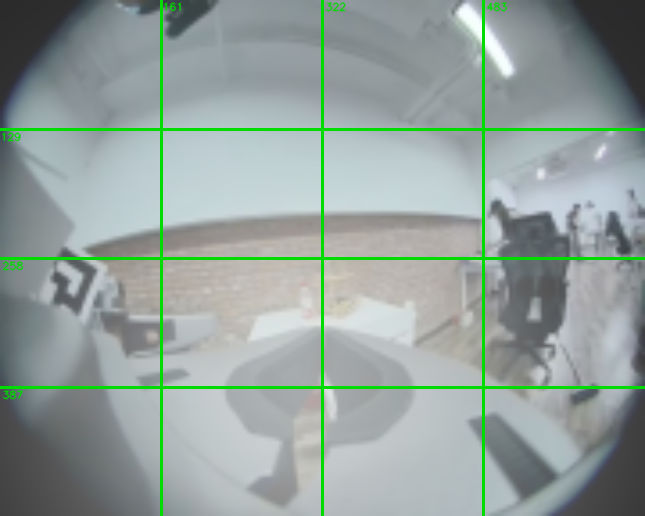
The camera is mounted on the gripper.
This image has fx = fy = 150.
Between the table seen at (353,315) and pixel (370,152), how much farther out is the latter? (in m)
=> 0.47 meters
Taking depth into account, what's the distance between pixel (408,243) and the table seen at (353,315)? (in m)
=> 1.06 meters
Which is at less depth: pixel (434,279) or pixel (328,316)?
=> pixel (328,316)
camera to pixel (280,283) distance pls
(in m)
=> 1.08 meters
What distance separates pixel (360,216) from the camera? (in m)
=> 1.31 meters
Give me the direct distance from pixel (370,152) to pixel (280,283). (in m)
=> 1.41 meters
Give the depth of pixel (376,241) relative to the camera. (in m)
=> 1.33 meters
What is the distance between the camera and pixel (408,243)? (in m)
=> 1.45 meters
